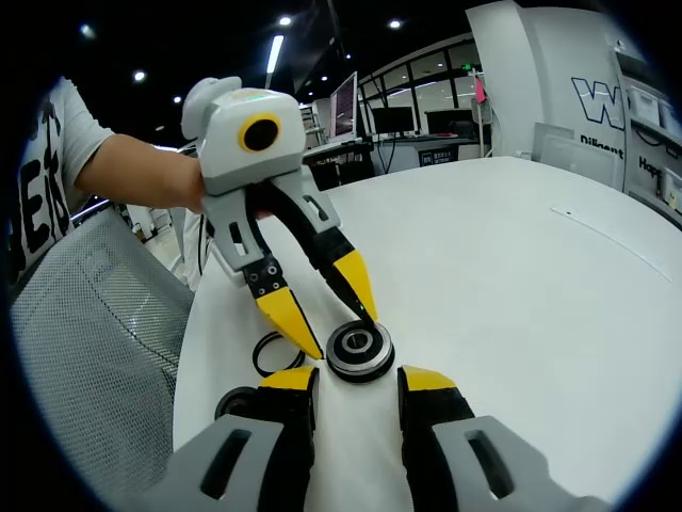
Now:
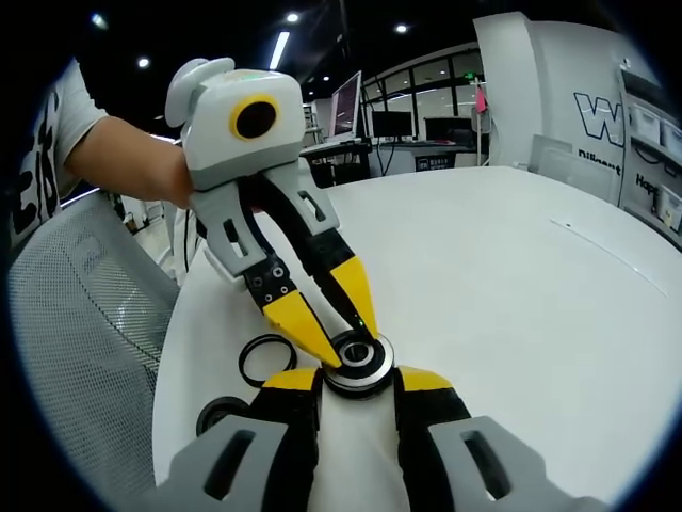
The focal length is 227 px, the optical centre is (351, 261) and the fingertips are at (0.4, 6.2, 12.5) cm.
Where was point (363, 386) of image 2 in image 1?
[363, 370]
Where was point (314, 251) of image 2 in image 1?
[320, 246]
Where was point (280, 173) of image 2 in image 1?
[286, 180]
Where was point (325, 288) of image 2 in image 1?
[330, 279]
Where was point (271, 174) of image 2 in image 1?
[277, 181]
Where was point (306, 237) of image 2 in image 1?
[312, 235]
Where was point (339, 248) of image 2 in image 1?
[341, 243]
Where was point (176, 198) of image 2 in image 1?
[191, 204]
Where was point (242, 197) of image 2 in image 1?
[248, 203]
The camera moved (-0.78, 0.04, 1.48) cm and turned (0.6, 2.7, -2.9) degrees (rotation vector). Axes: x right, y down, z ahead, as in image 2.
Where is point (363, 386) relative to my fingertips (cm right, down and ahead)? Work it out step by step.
In image 1: (363, 370)
Lens distortion: noticeable, but triangulation still works here
Without the rotation = (363, 370) rotated by (-0.6, -2.7, 2.9) degrees = (347, 373)
Shift in x = 347 − 363 = -16 px
Pixels from centre = 347 − 351 = -4 px
Depth = (focal length × move right − pixels from centre × move ahead) / shift = (227 × (-0.78) − (-4) × 1.48) / (-16) = (-177.06 − (-5.92)) / (-16) = -171.14 / (-16) = 10.7 cm
Right of the camera ≈ 0.6 cm
Down from the camera ≈ 6.6 cm
From the fingertips = (right, down, depth) − fingertips = (0.6, 6.6, 10.7) − (0.4, 6.2, 12.5) = (0.2, 0.4, -1.8) cm
Would the fingertips close on that exact spot? yes
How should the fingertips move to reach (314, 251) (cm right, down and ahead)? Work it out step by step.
In image 1: (320, 246)
Lens distortion: small
Without the rotation = (320, 246) rotated by (-0.6, -2.7, 2.9) degrees = (310, 246)
Shift in y = 246 − 251 = -5 px, too small to triangulate
Depth ≈ 13.1 cm
Right of the camera = (x − centre x) × depth / focal length = (314 − 351) × 13.1 / 227 = -2.1 cm
Down from the camera = (y − centre y) × depth / focal length = (251 − 261) × 13.1 / 227 = -0.6 cm
From the fingertips = (right, down, depth) − fingertips = (-2.1, -0.6, 13.1) − (0.4, 6.2, 12.5) = (-2.5, -6.8, 0.6) cm
Would the fingertips close on that exact spot? no
